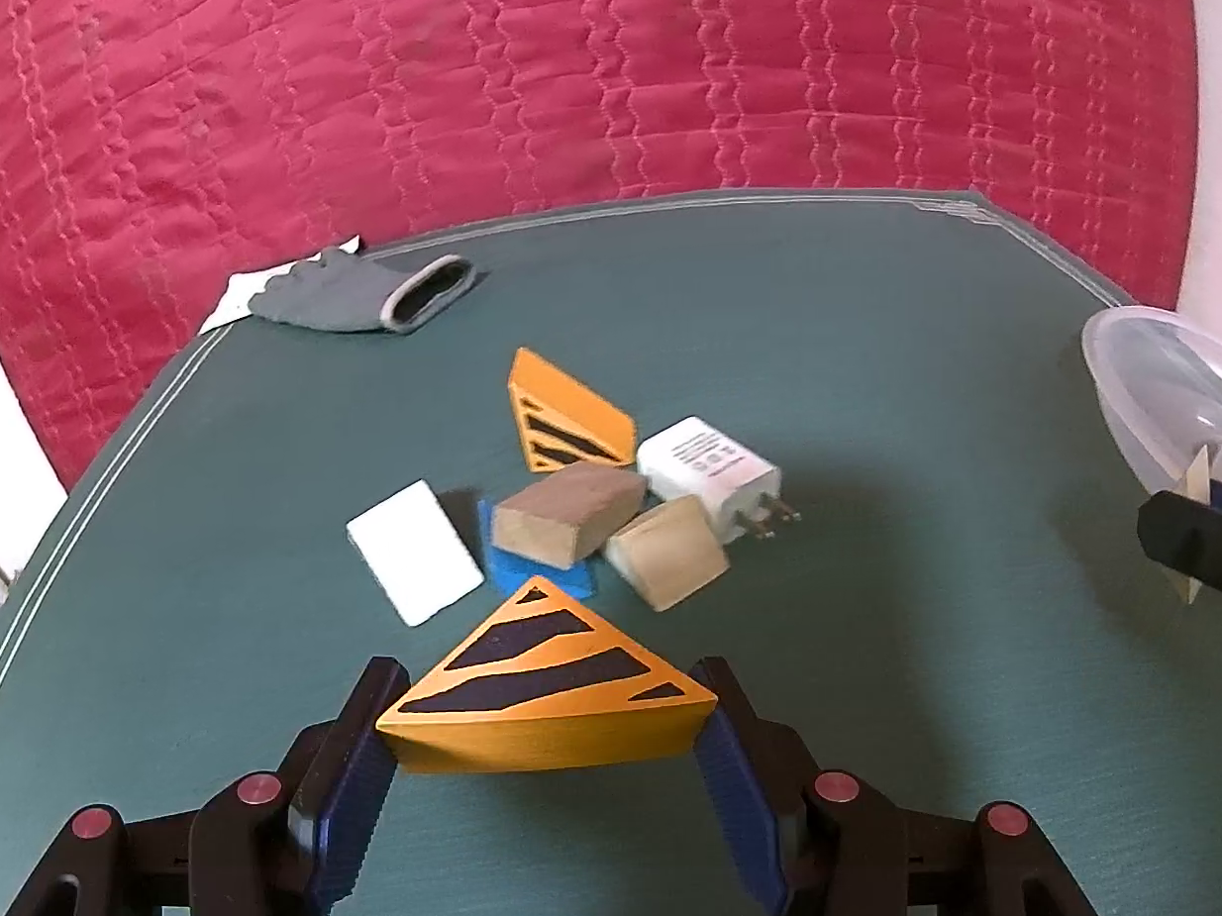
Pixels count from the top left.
Which direction, left or right in the image, do you nudge the white charger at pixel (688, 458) to move it farther from the white block at pixel (408, 539)?
right
If a zoomed-in crop is centered on the white charger and I want it on the white block at pixel (408, 539) instead, which way do I slide the crop, left or right?
left
To centre the grey glove in the frame, would a right or left pan of the camera help?
left
The grey glove should sit in the middle of the final image. Trimming is not allowed, only adding canvas: which side, left or right?
left
